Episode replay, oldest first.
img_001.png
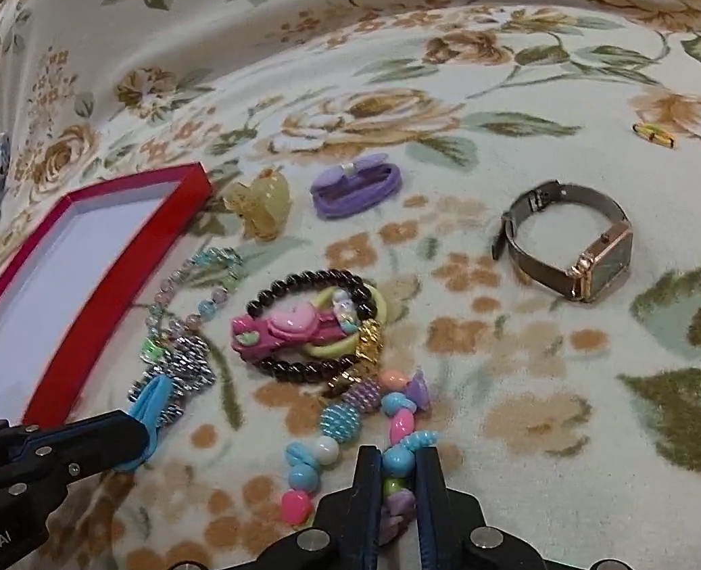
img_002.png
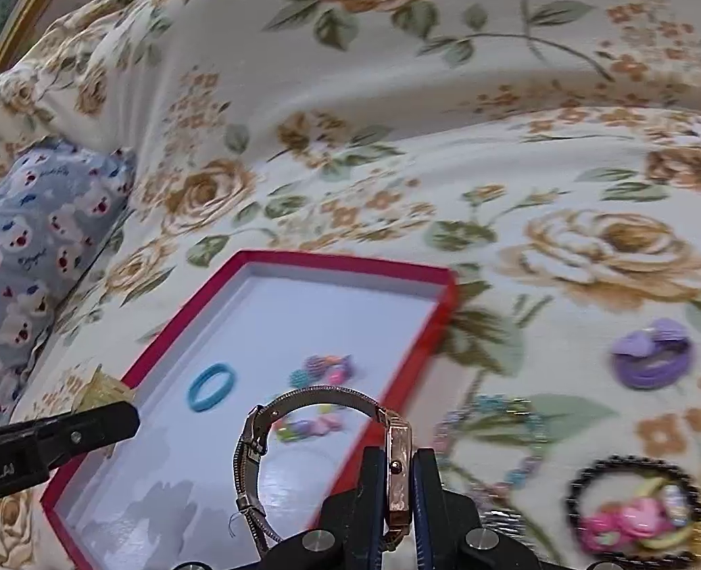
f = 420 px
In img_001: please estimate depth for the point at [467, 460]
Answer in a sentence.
The camera is separated from the point at [467, 460] by 114 mm.
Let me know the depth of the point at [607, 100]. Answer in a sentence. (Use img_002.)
Relative to the camera, the point at [607, 100] sits at a depth of 381 mm.
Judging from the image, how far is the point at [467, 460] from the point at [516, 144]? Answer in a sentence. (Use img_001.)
A string stretched from the point at [467, 460] to the point at [516, 144] would measure 187 mm.
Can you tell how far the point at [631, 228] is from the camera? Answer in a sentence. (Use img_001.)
Measured from the camera, the point at [631, 228] is 137 mm away.
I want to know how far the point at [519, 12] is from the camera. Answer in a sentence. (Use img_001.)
The camera sees the point at [519, 12] at a depth of 373 mm.
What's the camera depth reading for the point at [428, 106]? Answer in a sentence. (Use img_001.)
The estimated depth of the point at [428, 106] from the camera is 283 mm.
